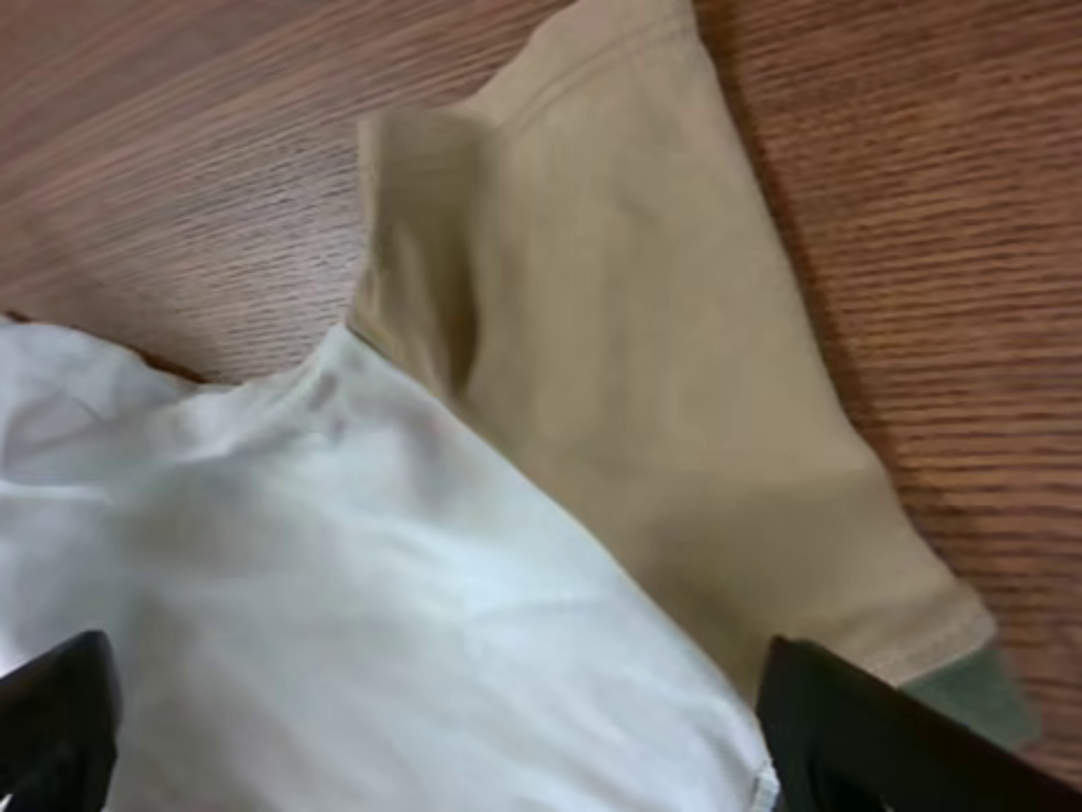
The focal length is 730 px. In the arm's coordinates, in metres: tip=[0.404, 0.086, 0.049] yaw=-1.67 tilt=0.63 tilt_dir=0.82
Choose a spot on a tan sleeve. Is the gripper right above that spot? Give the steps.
Tan sleeve: pixel (648, 386)
Where the gripper would land: (601, 568)
Gap right in the image ≈ 0.009 m
Gap up in the image ≈ 0.035 m
Image right, in the arm's axes = (cos(yaw), sin(yaw)) = (cos(-1.67), sin(-1.67)) = (-0.099, -0.995)
Image up, in the arm's axes = (-sin(yaw), cos(yaw)) = (0.995, -0.099)
Move = gap right * image right + gap up * image up = 0.009 * (-0.099, -0.995) + 0.035 * (0.995, -0.099) = (0.034, -0.012) m
New position = tip + move = (0.404, 0.086) + (0.034, -0.012) = (0.438, 0.074) m
Distance to move = sqrt(0.034^2 + (-0.012)^2) = 0.036 m
Lined up (within 0.02 m)? 0.036 >= 0.02, so no
